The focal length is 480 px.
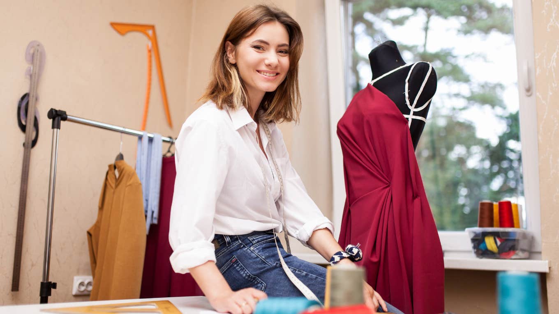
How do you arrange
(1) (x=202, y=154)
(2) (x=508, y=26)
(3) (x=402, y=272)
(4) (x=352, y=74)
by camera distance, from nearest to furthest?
(1) (x=202, y=154) → (3) (x=402, y=272) → (2) (x=508, y=26) → (4) (x=352, y=74)

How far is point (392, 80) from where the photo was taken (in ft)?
5.12

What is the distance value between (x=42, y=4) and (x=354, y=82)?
59.7 inches

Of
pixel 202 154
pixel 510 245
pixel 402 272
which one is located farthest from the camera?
pixel 510 245

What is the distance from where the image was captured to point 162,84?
2617mm

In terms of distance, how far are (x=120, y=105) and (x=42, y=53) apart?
44 centimetres

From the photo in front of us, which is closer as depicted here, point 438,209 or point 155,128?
point 438,209

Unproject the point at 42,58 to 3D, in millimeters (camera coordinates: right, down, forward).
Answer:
(-1038, -430, 2084)

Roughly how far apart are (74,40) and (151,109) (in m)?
0.51

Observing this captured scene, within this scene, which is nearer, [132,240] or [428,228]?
[428,228]

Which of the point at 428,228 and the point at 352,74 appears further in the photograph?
the point at 352,74

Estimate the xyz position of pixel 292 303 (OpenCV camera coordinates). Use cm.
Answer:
(2, 20, 66)

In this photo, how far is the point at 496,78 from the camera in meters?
2.06

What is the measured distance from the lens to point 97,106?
2311 mm

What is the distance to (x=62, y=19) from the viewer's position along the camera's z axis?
2.21m

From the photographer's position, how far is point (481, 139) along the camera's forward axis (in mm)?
2082

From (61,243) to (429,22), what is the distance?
1.99 m

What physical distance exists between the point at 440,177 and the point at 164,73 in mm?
1563

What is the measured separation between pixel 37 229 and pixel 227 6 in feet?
4.93

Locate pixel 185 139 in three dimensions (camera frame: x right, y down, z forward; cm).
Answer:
(-22, -4, 112)

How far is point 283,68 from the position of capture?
1377 mm

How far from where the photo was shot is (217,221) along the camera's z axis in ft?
3.70

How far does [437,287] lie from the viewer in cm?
131
